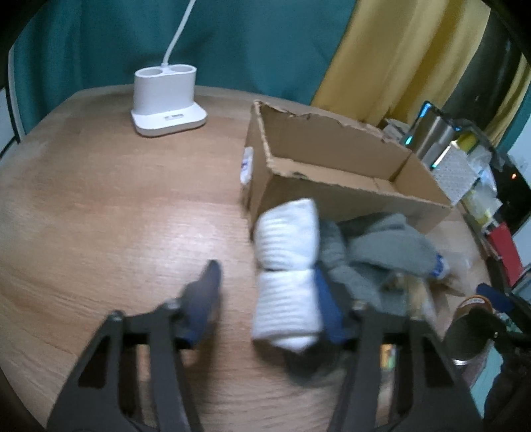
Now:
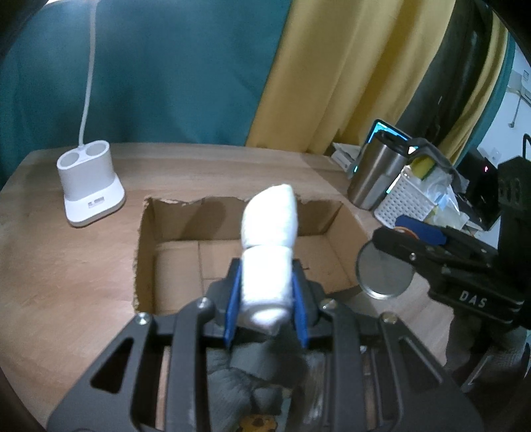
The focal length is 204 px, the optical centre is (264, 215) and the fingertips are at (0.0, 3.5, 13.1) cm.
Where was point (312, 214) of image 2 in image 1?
[389, 156]
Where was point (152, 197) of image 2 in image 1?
[262, 102]
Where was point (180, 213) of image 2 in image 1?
[285, 124]
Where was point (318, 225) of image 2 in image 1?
[390, 170]
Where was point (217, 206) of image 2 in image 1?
[319, 126]
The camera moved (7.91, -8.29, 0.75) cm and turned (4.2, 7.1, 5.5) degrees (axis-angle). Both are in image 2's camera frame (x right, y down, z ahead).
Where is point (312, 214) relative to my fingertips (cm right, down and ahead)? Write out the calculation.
Same point in image 1: (389, 156)
Lens distortion: too large to triangulate
Depth by eye ≈ 27.2 cm
Right of the camera ≈ 6.6 cm
Down from the camera ≈ -0.1 cm
From the fingertips = (right, down, depth) − fingertips = (6.6, -0.1, 27.2) − (0.0, 3.5, 13.1) = (6.6, -3.6, 14.1) cm
Is that point where the fingertips would close? no
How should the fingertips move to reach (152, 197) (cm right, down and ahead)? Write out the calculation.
Same point in image 1: (262, 102)
Lens distortion: too large to triangulate
Depth by eye ≈ 18.6 cm
Right of the camera ≈ -11.5 cm
Down from the camera ≈ -1.8 cm
From the fingertips = (right, down, depth) − fingertips = (-11.5, -1.8, 18.6) − (0.0, 3.5, 13.1) = (-11.5, -5.3, 5.5) cm
Is that point where the fingertips would close? no
